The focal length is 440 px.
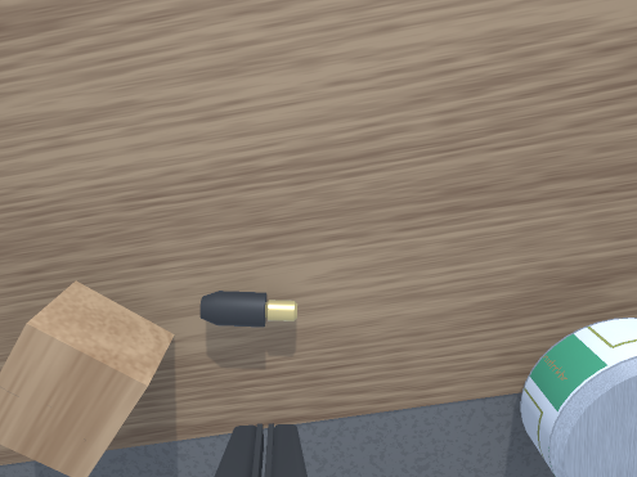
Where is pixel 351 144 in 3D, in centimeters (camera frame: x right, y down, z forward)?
(1.3, -3.8, 17.8)

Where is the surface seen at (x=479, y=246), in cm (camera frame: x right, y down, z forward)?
(7.0, 0.3, 19.5)

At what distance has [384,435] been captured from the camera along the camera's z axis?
0.229 metres

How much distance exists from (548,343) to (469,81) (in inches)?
5.06

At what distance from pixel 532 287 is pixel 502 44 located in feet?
0.345

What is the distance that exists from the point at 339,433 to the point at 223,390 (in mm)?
64

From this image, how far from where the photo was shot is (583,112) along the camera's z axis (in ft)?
0.583

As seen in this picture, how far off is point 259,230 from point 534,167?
11.8cm

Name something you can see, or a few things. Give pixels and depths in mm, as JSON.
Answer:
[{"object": "block", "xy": [72, 381], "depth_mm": 168}, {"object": "can", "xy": [626, 415], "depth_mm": 184}, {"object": "plug", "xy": [245, 309], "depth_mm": 186}]

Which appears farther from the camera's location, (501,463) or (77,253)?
(501,463)

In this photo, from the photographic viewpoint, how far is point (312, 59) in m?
0.167

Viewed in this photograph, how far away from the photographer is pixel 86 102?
0.555ft

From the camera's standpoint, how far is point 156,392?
0.215 m

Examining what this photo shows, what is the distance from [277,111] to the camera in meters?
0.173

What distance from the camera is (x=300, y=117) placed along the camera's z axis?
174 millimetres

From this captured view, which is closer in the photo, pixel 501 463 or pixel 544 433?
pixel 544 433

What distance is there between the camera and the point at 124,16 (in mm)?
160
